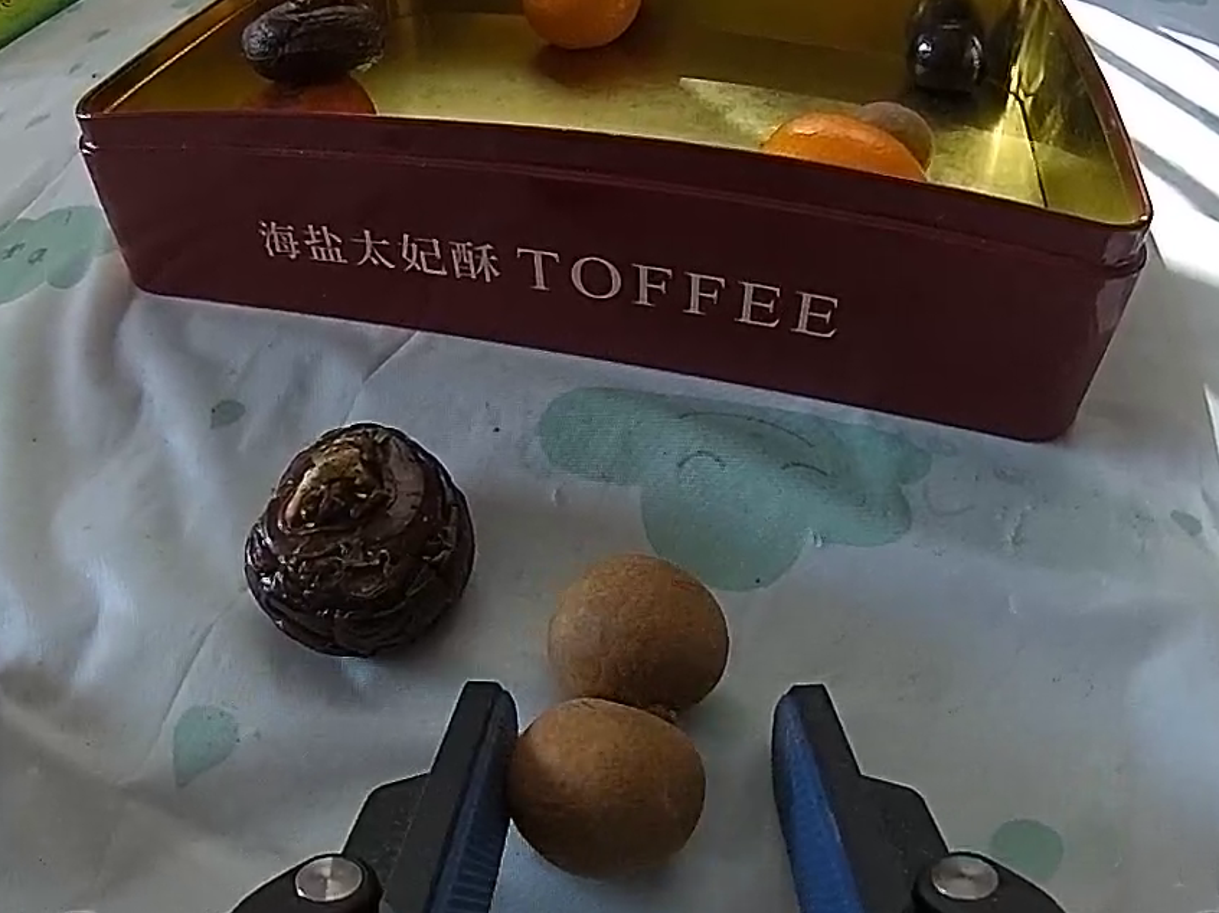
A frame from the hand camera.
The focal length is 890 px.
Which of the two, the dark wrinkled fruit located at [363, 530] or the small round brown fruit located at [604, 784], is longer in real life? The dark wrinkled fruit
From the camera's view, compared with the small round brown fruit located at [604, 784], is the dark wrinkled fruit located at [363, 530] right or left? Left
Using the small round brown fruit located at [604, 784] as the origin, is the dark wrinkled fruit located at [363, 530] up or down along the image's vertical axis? Up
